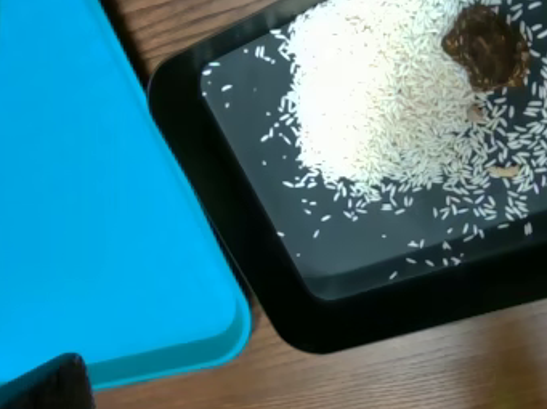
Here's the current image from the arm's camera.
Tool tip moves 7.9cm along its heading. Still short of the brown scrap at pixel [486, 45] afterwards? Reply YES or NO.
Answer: YES
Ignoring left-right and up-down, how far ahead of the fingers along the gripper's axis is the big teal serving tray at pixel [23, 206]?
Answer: 242mm
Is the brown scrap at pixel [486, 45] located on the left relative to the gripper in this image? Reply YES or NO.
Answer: NO
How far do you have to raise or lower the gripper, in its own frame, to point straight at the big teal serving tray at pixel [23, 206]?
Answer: Down by 82mm
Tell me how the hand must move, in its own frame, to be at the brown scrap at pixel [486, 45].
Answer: Right by 67mm / up by 34mm / forward by 174mm
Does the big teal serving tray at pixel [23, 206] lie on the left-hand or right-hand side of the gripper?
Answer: Left
